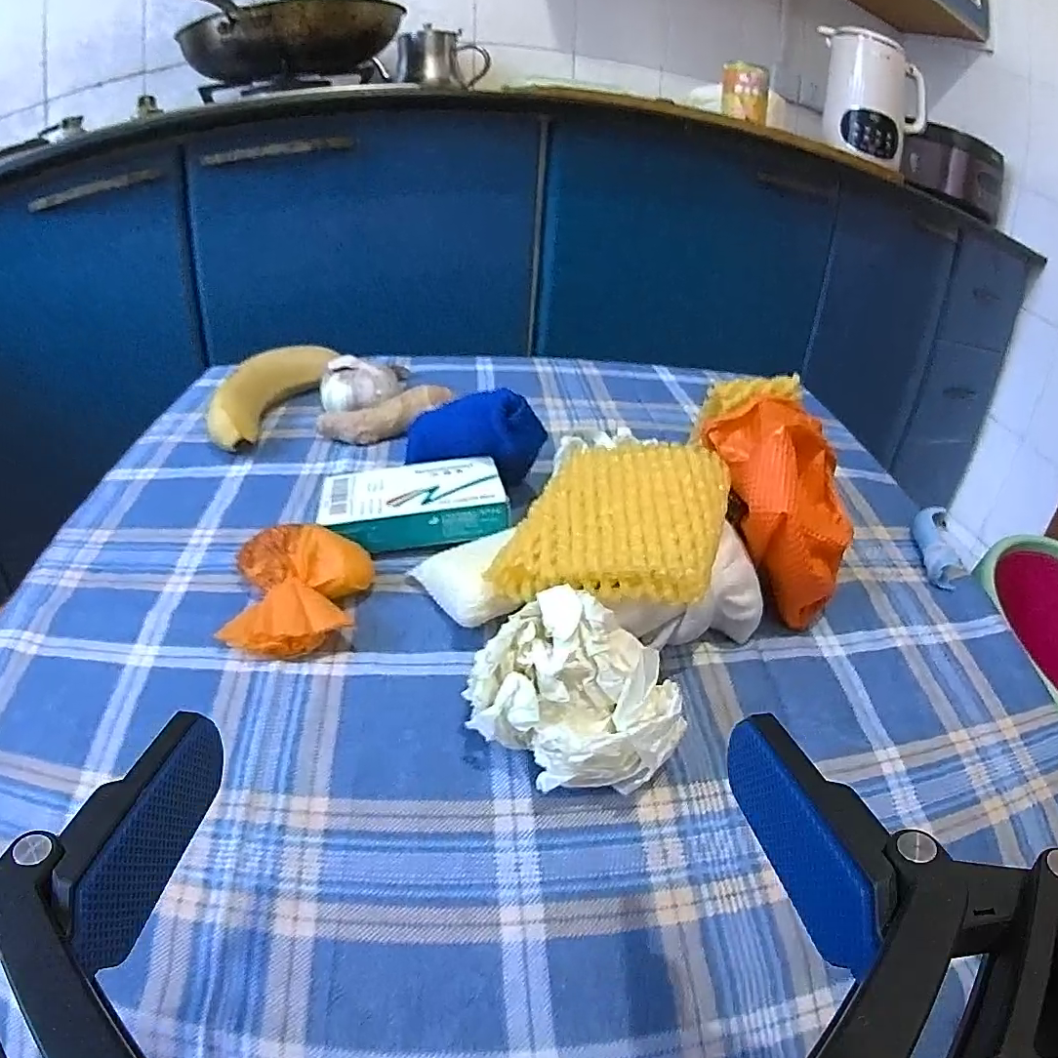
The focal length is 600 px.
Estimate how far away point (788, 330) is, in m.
0.782
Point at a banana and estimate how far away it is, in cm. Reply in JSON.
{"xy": [274, 376], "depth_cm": 41.1}
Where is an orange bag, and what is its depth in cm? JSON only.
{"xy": [301, 565], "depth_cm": 25.2}
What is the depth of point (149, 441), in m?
0.383
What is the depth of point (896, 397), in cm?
93.8
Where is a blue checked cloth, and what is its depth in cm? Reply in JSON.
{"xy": [387, 940], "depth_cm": 14.6}
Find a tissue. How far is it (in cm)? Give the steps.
Location: (567, 688)
Endpoints: (532, 752), (634, 636)
Span in the image = sqrt((634 - 532)^2 + (752 - 636)^2) = 154 px
True span ≈ 4.9 cm
Depth = focal length * true span / span in the image = 600 * 4.9 / 154 = 19.1 cm
